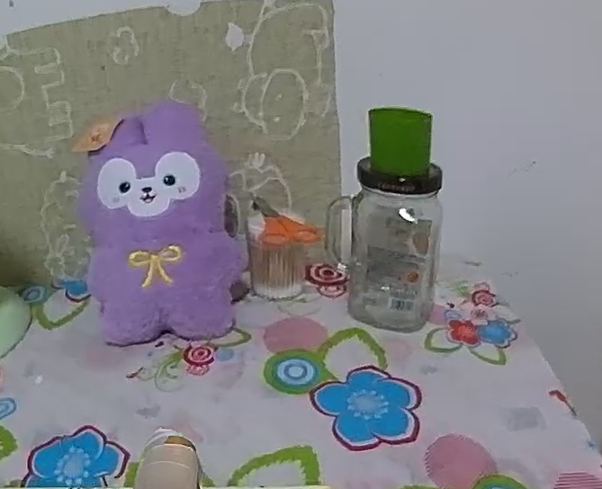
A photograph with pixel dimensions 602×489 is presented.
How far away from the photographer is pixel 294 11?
0.51 m

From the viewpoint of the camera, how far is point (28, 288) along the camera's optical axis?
56.3cm

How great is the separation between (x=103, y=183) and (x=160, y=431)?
0.23 m

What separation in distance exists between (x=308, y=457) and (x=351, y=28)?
0.40m

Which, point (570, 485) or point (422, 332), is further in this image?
point (422, 332)

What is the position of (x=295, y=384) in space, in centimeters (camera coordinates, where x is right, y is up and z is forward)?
(-0.3, -10.7, 41.9)

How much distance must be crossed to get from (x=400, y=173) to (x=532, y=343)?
0.640 ft

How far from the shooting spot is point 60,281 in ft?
1.89

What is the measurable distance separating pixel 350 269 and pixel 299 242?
0.178 feet

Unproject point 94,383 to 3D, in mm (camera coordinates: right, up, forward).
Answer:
(-167, -111, 415)

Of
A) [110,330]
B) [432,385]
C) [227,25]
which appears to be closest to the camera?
[432,385]

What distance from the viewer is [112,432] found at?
0.36 metres

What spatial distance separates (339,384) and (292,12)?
34.6 centimetres

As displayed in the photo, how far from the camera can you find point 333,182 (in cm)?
58.4

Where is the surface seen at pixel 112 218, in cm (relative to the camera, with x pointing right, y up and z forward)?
(-16.0, 2.5, 46.0)

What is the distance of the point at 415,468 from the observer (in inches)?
13.42

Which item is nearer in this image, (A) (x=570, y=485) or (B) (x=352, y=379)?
(A) (x=570, y=485)

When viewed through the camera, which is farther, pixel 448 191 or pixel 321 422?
pixel 448 191

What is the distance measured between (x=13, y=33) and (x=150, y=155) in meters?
0.20

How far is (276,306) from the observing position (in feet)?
1.71

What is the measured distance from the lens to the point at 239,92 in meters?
0.53

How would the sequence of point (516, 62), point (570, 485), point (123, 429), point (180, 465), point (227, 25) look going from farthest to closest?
1. point (516, 62)
2. point (227, 25)
3. point (123, 429)
4. point (570, 485)
5. point (180, 465)

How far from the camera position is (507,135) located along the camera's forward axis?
1.910ft
